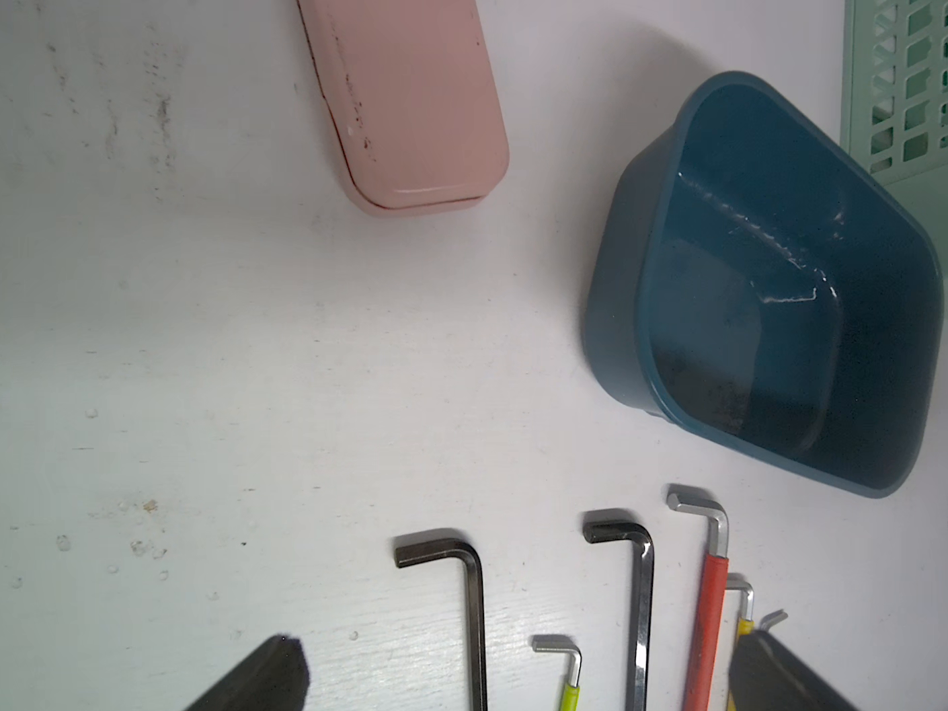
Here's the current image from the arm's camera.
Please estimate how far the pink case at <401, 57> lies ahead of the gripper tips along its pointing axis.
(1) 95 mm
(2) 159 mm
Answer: (2) 159 mm
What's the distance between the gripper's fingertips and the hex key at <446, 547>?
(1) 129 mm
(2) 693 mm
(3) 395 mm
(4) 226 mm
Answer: (1) 129 mm
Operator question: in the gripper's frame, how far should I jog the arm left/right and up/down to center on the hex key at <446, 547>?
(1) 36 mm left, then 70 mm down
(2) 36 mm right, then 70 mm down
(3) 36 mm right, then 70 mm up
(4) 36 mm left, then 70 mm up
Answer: (1) 36 mm left, then 70 mm down
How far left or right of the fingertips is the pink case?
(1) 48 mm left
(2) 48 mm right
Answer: (1) 48 mm left
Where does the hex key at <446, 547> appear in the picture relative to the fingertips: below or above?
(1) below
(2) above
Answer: (2) above
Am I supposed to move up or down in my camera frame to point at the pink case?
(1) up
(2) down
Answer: (1) up
